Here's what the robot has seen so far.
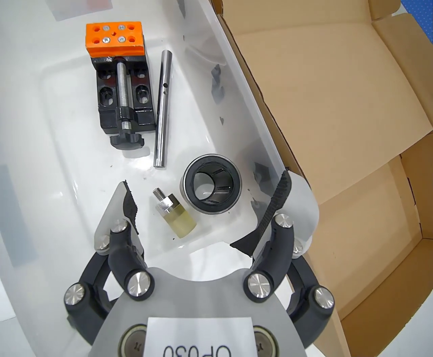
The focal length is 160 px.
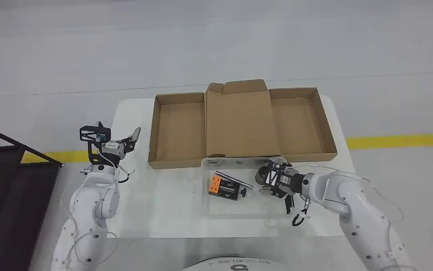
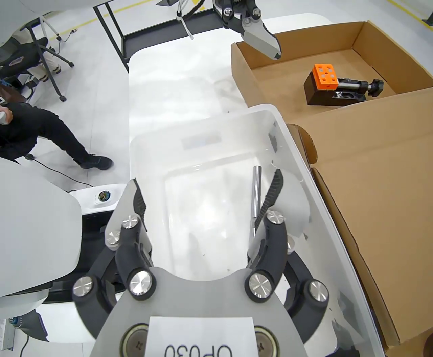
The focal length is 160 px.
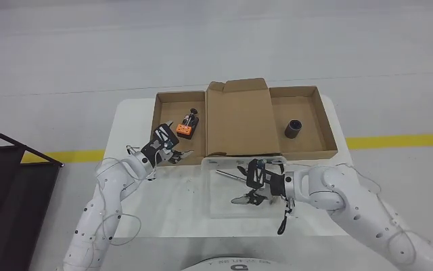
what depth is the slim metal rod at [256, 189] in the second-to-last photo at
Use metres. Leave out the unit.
0.25
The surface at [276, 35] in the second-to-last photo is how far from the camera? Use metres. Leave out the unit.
0.31
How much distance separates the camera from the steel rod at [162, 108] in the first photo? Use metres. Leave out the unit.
0.19
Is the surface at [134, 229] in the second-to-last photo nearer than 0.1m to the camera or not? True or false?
true
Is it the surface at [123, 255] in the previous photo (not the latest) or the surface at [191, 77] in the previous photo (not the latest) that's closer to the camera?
surface at [123, 255] in the previous photo (not the latest)
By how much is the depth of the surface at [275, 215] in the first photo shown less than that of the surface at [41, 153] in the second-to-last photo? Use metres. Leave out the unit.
1.13
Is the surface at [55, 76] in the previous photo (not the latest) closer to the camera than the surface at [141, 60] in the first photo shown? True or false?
false
